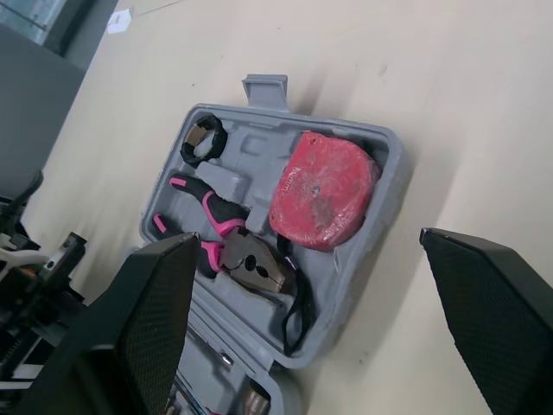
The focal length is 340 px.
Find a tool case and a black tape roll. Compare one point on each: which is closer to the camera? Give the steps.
Tool case: pixel (237, 320), depth ≈ 19.4 cm
Black tape roll: pixel (208, 124), depth ≈ 28.4 cm
Compare the depths: 19.4 < 28.4
Closer: tool case
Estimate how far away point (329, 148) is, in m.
0.183
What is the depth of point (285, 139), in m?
0.219
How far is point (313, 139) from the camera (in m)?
0.192
